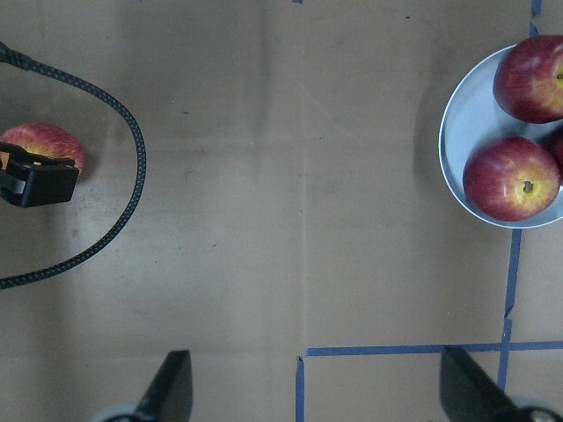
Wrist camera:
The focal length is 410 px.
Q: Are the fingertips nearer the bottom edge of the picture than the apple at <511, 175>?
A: Yes.
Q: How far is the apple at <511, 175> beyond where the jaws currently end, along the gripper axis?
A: Roughly 21.5 cm.
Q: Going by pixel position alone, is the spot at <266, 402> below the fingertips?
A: Yes.
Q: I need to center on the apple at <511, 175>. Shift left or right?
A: From what I can see, right.
